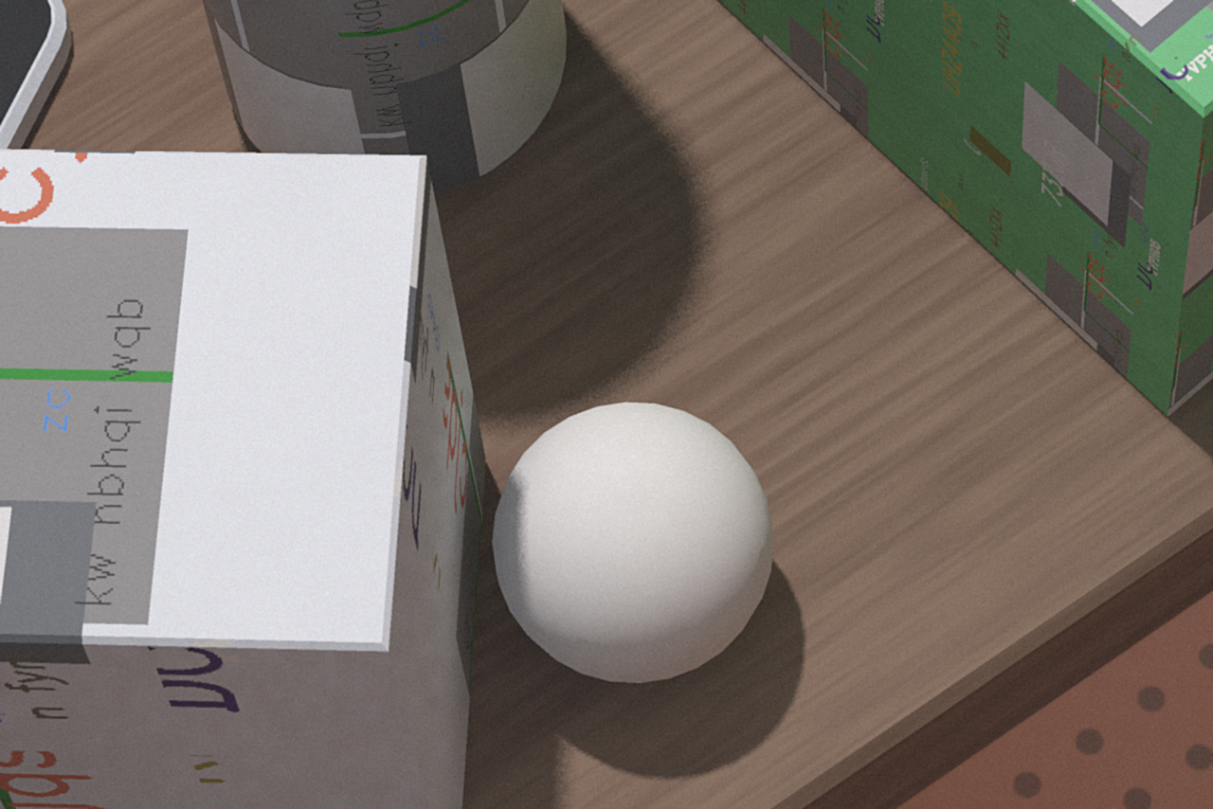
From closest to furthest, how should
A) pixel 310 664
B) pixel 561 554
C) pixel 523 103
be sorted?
pixel 310 664 < pixel 561 554 < pixel 523 103

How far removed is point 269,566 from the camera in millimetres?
564

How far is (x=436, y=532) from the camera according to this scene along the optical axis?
609 mm

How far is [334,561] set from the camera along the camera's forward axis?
0.564 metres

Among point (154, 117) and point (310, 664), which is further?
point (154, 117)

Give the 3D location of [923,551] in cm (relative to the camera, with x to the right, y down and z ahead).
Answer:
(4.6, 2.2, 66.2)

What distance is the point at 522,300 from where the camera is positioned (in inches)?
26.94

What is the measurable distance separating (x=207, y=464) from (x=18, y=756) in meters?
0.055

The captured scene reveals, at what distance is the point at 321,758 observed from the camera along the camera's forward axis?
593 mm

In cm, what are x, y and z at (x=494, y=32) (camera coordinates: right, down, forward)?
(-1.6, -5.4, 65.7)

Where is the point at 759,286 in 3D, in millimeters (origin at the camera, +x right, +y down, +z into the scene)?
(23, -18, 683)

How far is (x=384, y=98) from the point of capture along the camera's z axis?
65.9cm

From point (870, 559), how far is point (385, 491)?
0.382 feet

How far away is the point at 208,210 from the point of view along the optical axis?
58.6 cm

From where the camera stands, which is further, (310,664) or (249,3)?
(249,3)

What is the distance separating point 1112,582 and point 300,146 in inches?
5.39

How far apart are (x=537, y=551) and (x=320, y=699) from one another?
63 millimetres

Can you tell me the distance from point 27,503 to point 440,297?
0.069 meters

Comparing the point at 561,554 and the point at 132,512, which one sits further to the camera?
the point at 561,554

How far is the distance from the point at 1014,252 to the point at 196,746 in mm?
156

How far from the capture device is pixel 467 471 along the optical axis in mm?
647

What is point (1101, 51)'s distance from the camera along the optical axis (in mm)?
600

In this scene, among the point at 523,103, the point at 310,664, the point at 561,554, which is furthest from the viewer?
the point at 523,103
